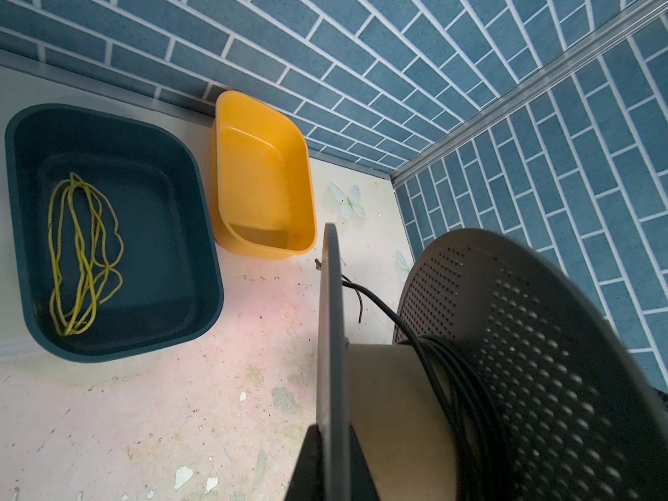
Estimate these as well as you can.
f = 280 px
From the viewpoint, the spot at pixel [574, 207] is farther than the spot at pixel [203, 133] by approximately 134 mm.
The depth of the spot at pixel [597, 390] is 71 mm.
The direct distance between the spot at pixel [574, 207] and the spot at pixel [3, 348] works out to 889 mm.
From the viewpoint of this photo, the spot at pixel [269, 308] is 438 mm away.
The extra depth of the spot at pixel [3, 348] over the spot at pixel [492, 251] is 134 mm.
Seen from the camera, the spot at pixel [155, 296] lies at a depth of 336 mm.
Measured point to point, the spot at pixel [492, 251] and the spot at pixel [269, 308] are 377 mm apart.
